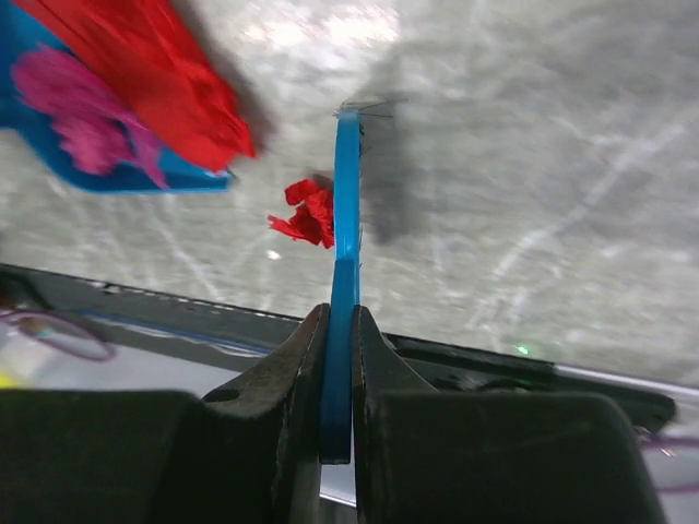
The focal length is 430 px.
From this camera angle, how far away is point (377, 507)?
2.8 cm

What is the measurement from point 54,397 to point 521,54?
185 mm

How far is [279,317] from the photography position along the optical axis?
14.40 inches

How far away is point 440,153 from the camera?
0.21 m

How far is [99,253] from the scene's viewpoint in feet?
1.24

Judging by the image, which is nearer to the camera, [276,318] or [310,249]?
[310,249]

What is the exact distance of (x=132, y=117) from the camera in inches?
9.29

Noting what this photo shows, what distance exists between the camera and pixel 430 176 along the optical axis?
0.723 ft

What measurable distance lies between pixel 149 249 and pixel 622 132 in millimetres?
333

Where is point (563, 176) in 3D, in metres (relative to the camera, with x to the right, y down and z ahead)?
(0.096, -0.039, 0.200)

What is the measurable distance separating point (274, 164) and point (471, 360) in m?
0.21

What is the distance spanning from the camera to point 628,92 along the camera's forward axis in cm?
16.6

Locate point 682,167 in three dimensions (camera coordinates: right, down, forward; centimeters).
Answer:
(13.8, -3.9, 18.1)

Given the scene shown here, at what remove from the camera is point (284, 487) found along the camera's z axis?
0.06 meters

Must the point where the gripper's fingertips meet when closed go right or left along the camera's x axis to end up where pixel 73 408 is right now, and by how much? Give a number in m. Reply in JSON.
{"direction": "left", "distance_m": 0.016}

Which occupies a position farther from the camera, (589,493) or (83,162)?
(83,162)

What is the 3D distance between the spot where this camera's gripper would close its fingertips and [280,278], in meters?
0.18

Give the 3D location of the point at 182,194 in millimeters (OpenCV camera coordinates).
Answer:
(-117, -44, 287)

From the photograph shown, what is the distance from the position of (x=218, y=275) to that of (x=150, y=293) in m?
0.10

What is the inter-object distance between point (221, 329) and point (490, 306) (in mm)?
257

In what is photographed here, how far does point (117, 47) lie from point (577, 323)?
302mm

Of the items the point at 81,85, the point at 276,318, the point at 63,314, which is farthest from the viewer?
the point at 63,314

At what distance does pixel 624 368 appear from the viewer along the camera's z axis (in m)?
0.28

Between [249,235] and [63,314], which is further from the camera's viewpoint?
[63,314]

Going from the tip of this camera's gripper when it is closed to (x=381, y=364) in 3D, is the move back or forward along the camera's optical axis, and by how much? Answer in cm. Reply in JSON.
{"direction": "back", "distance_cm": 6.1}

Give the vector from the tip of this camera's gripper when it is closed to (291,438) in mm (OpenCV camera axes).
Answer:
(-3, 4, -95)

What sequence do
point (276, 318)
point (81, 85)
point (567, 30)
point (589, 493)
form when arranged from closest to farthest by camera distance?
point (589, 493) → point (567, 30) → point (81, 85) → point (276, 318)
